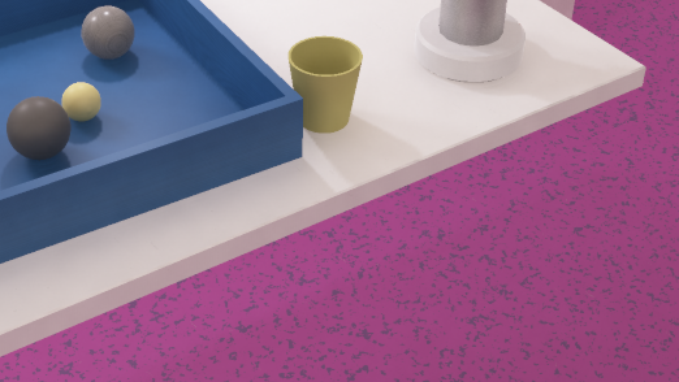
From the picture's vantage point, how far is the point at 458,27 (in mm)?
1442

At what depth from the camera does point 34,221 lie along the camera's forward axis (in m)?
1.186

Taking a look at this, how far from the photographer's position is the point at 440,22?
4.818ft

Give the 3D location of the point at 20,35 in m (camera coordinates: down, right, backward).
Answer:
(-0.188, -0.386, -1.506)

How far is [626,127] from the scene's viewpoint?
2520 millimetres

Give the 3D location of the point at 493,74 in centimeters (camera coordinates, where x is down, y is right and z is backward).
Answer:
(-13.2, 17.5, -145.0)

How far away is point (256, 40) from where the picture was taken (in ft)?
4.969

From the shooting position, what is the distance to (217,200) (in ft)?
4.188

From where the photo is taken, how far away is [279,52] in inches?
58.88

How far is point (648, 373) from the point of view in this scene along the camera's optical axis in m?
2.009

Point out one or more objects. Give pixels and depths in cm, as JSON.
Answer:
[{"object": "ball", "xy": [108, 33], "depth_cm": 142.8}]
